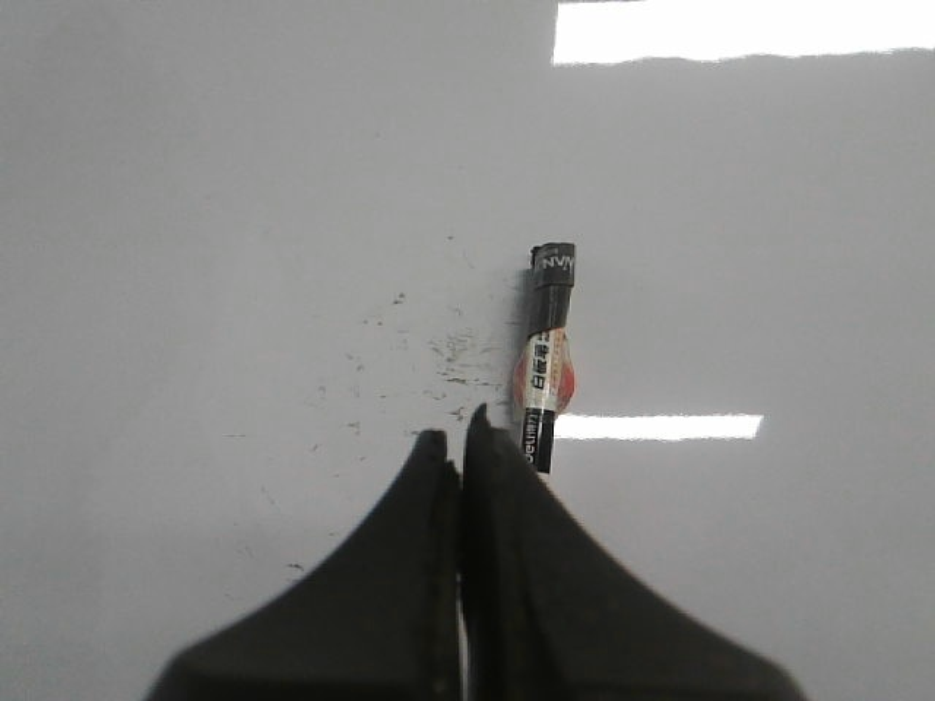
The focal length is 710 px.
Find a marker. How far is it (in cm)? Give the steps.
Position in the image: (544, 378)
Endpoints: (522, 357), (569, 357)
Span in pixels = 569 - 522 = 47 px
Physical span ~ 2.2 cm
Depth = focal length * physical span / span in pixels = 710 * 2.2 / 47 = 33.2 cm
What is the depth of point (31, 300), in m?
0.360
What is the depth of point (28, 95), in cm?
38.1
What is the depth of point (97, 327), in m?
0.357
